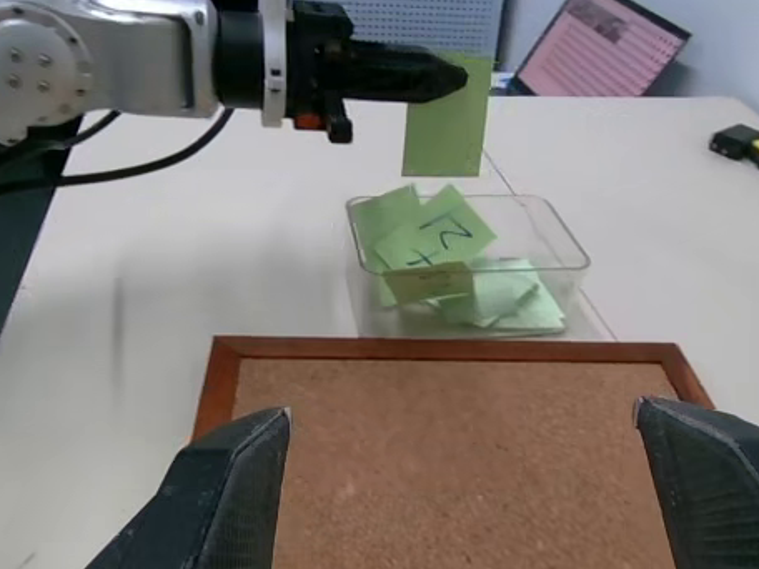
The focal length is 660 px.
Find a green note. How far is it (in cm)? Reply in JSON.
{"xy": [445, 113], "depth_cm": 37.6}
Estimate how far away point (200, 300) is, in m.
0.417
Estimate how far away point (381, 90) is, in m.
0.346
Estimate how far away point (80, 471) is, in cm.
31.1
